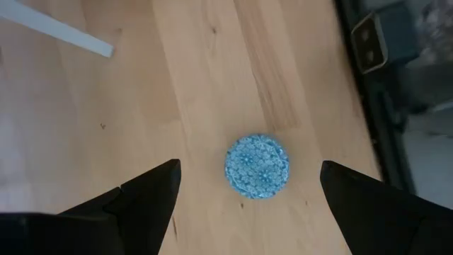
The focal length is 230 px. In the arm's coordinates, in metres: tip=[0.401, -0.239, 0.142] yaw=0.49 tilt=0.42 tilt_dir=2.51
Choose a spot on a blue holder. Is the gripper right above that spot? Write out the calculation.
Blue holder: at (257, 165)
Going straight down, the gripper lands at: (261, 153)
Offset right in the picture ≈ -0.003 m
Offset up in the picture ≈ -0.011 m
Picture right, in the arm's axes = (cos(yaw), sin(yaw)) = (cos(0.49), sin(0.49)) = (0.882, 0.471)
Picture up, in the arm's axes = (-sin(yaw), cos(yaw)) = (-0.471, 0.882)
Move = offset right × picture right + offset up × picture up = -0.003 × (0.882, 0.471) + (-0.011) × (-0.471, 0.882) = (0.003, -0.011) m
New position = tip + move = (0.401, -0.239) + (0.003, -0.011) = (0.404, -0.250) m
Distance to move = √(0.003² + (-0.011)²) = 0.011 m
Lined up (within 0.02 m)? 0.011 < 0.02, so yes
